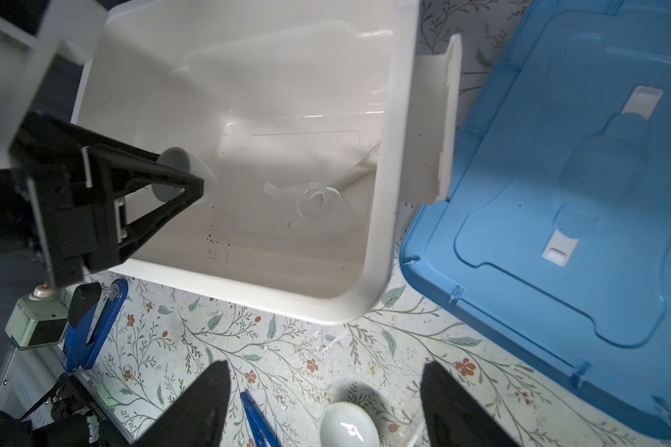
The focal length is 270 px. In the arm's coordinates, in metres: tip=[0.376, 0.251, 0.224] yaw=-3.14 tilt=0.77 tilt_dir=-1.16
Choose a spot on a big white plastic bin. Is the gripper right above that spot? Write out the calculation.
Big white plastic bin: at (386, 179)
Spot straight below the gripper: (394, 318)
Offset right in the picture: about 0.021 m, after correcting for the viewing angle (in raw pixels, the point is left of the landing spot)
Offset up in the picture: about 0.079 m
Picture right, in the arm's axes = (cos(yaw), sin(yaw)) = (cos(-3.14), sin(-3.14)) = (-1.000, -0.002)
Picture up, in the arm's axes = (-sin(yaw), cos(yaw)) = (0.002, -1.000)
Move = offset right * picture right + offset up * picture up = 0.021 * (-1.000, -0.002) + 0.079 * (0.002, -1.000) = (-0.021, -0.079) m
New position = tip + move = (0.376, 0.251) + (-0.021, -0.079) = (0.355, 0.172) m
Distance to move = sqrt((-0.021)^2 + (-0.079)^2) = 0.082 m
Lined up (within 0.02 m)? 0.082 >= 0.02, so no
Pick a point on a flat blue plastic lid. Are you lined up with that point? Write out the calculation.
Flat blue plastic lid: at (576, 199)
Spot straight below the gripper: (394, 318)
Offset right in the picture: about 0.169 m
Offset up in the picture: about 0.102 m
Picture right, in the arm's axes = (cos(yaw), sin(yaw)) = (cos(-3.14), sin(-3.14)) = (-1.000, -0.002)
Picture up, in the arm's axes = (-sin(yaw), cos(yaw)) = (0.002, -1.000)
Move = offset right * picture right + offset up * picture up = 0.169 * (-1.000, -0.002) + 0.102 * (0.002, -1.000) = (-0.169, -0.102) m
New position = tip + move = (0.376, 0.251) + (-0.169, -0.102) = (0.207, 0.149) m
Distance to move = sqrt((-0.169)^2 + (-0.102)^2) = 0.197 m
Lined up (within 0.02 m)? 0.197 >= 0.02, so no
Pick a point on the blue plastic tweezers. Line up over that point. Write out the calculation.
Blue plastic tweezers: at (256, 425)
Spot straight below the gripper: (394, 318)
Offset right in the picture: about -0.171 m
Offset up in the picture: about -0.122 m
Picture right, in the arm's axes = (cos(yaw), sin(yaw)) = (cos(-3.14), sin(-3.14)) = (-1.000, -0.002)
Picture up, in the arm's axes = (-sin(yaw), cos(yaw)) = (0.002, -1.000)
Move = offset right * picture right + offset up * picture up = -0.171 * (-1.000, -0.002) + (-0.122) * (0.002, -1.000) = (0.171, 0.122) m
New position = tip + move = (0.376, 0.251) + (0.171, 0.122) = (0.547, 0.373) m
Distance to move = sqrt(0.171^2 + 0.122^2) = 0.210 m
Lined up before the move (within 0.02 m)? 0.210 >= 0.02, so no
